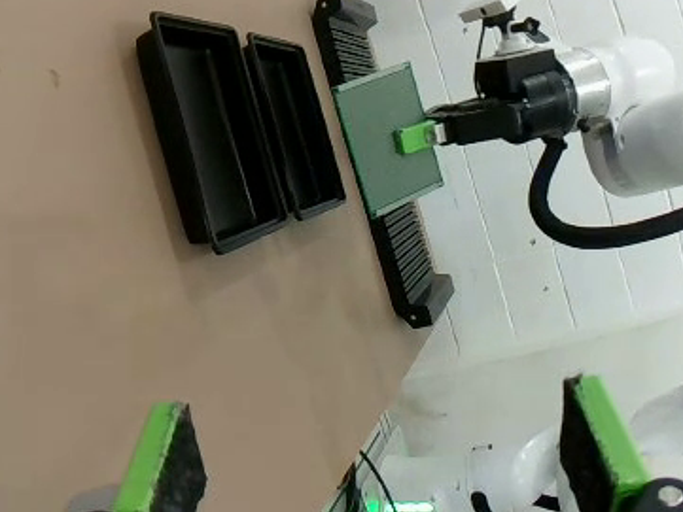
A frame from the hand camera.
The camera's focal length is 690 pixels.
Query: Q: distance between the surface at (411, 172) and the surface at (379, 446)? Measure in inches. Format: JSON
Result: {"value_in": 25.5}
Query: How far is the surface at (294, 488) from the surface at (517, 242)? Measure in inches. Format: JSON
Result: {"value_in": 62.0}
Query: Depth to the surface at (301, 380), please. Measure in inches. Format: JSON
Result: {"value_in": 24.9}
Query: which of the surface at (379, 446) and the surface at (294, 488) does the camera see from farther away
Format: JSON
Result: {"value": "surface at (379, 446)"}
Query: Find the depth of the surface at (504, 212). Measure in inches. Format: JSON
Result: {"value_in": 79.4}
